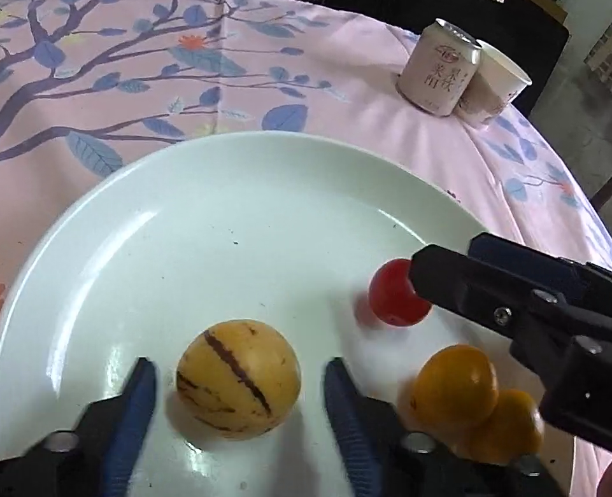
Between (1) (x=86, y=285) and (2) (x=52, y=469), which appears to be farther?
(1) (x=86, y=285)

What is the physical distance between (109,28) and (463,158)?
34.7 centimetres

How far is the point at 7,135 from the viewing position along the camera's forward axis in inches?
6.92

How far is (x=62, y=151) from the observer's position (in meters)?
0.179

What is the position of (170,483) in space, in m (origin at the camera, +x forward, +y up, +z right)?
(0.109, -0.080, -0.043)

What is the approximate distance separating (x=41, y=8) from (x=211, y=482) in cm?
43.9

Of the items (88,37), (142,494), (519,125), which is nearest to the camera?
(142,494)

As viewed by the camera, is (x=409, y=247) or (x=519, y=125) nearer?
(x=409, y=247)

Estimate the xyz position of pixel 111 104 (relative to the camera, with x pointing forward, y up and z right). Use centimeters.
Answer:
(22.5, 9.9, -12.5)

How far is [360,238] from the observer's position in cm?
20.6

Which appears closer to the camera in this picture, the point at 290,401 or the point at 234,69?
the point at 290,401

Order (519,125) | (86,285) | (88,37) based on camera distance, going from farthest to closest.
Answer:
(519,125) > (88,37) > (86,285)

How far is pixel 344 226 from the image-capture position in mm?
205

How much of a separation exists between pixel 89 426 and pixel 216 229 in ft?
0.362

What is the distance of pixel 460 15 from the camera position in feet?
3.249

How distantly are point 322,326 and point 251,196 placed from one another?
7.0 cm

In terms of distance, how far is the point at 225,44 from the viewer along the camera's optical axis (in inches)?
12.46

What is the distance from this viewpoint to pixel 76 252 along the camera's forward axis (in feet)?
0.405

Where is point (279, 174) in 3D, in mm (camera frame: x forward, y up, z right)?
(194, 37, -13)

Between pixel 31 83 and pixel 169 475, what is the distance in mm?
267

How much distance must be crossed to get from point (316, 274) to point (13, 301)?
0.130 meters

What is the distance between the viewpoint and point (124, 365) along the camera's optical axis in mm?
125

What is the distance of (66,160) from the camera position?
0.580 ft
